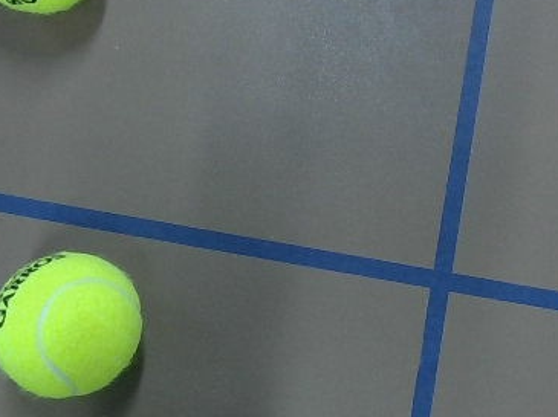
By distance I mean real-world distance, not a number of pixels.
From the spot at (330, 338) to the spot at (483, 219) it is 0.10m.
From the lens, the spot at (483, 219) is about 0.38m away.
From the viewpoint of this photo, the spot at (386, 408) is 0.37m away.
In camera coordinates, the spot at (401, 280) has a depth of 0.38m.
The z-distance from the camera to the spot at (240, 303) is 0.38m.
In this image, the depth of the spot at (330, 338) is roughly 0.37m.
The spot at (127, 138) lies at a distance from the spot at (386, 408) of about 0.20m.
